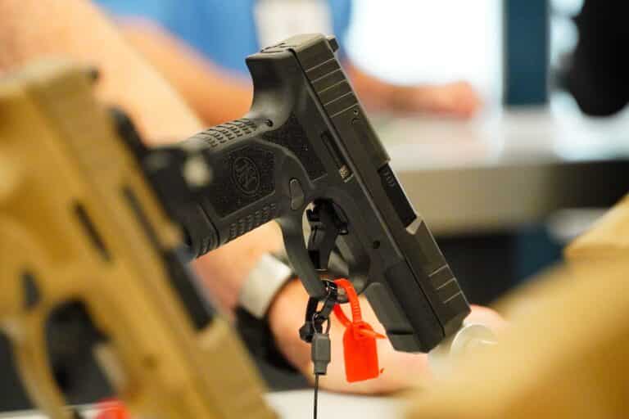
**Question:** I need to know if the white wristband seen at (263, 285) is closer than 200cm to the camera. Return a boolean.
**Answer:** True

